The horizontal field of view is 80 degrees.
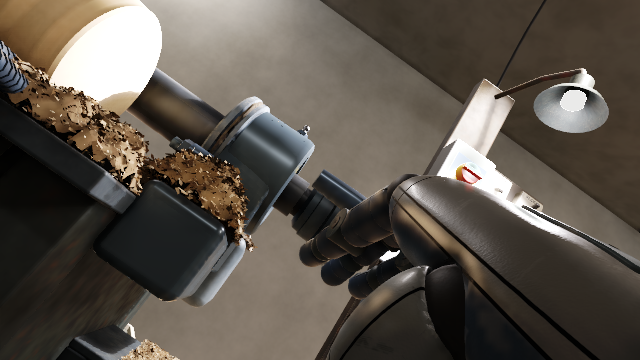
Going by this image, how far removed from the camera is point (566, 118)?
69.5cm

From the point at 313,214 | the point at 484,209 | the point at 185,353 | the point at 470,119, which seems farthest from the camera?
the point at 185,353

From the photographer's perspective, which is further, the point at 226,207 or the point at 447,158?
the point at 447,158

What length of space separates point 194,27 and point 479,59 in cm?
168.2

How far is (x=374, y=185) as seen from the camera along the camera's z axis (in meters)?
2.265

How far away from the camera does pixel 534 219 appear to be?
8.2 cm

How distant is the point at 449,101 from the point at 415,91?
0.245 metres

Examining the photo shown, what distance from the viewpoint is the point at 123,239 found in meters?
0.224

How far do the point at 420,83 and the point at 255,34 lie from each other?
3.632ft

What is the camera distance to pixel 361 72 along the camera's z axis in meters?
2.447

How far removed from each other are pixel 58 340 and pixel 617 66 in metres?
2.276

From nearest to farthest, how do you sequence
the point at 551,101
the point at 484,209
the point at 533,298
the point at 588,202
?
1. the point at 533,298
2. the point at 484,209
3. the point at 551,101
4. the point at 588,202

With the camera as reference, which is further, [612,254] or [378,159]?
[378,159]

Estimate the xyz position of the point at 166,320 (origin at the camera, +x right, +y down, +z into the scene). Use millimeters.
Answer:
(-745, 682, 1850)

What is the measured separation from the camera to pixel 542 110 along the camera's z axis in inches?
27.60

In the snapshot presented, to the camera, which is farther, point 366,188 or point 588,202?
point 588,202

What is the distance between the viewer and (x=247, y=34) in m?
2.342

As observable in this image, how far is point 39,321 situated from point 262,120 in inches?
8.71

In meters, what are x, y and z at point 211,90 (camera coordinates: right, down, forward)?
(-0.626, -0.516, 2.200)

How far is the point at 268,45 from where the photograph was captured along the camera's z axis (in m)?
2.353

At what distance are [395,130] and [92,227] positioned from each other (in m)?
2.281

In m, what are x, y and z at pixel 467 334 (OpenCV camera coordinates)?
(0.027, 0.028, 0.070)

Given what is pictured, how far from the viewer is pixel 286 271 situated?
2029mm
